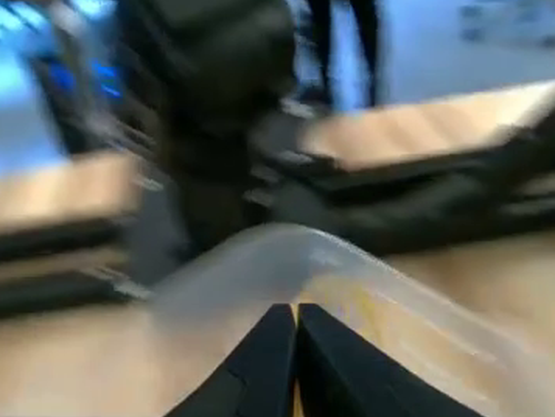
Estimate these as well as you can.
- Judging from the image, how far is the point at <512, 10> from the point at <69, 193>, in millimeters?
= 2609
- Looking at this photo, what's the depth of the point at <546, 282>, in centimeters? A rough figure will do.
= 26
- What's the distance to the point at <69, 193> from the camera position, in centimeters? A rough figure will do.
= 39
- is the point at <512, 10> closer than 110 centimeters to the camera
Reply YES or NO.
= NO
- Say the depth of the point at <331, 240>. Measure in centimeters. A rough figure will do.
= 28
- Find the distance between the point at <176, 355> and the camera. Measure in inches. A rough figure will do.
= 10
